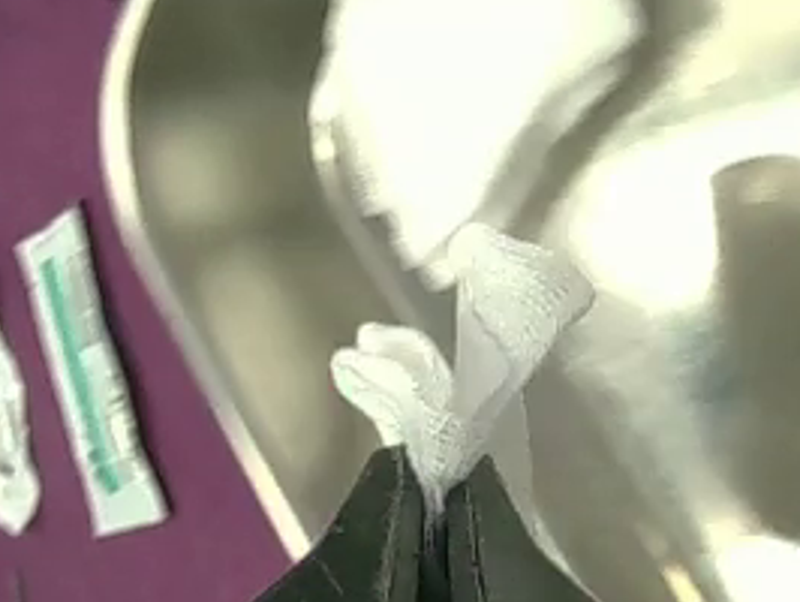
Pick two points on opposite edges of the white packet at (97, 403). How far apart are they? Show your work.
Real size ≈ 9.2 cm
Endpoints: (47, 225), (132, 527)
Apparent size = √((132 − 47)² + (527 − 225)²) = 314 px
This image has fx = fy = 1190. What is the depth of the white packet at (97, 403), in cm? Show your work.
Depth = focal length × real size ÷ apparent size = 1190 × 9.2 ÷ 314 = 34.9 cm
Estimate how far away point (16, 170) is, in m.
0.358
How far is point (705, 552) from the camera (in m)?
0.192
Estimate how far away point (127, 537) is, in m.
0.360
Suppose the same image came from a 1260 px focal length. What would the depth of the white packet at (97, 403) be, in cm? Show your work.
Depth = focal length × real size ÷ apparent size = 1260 × 9.2 ÷ 314 = 36.9 cm
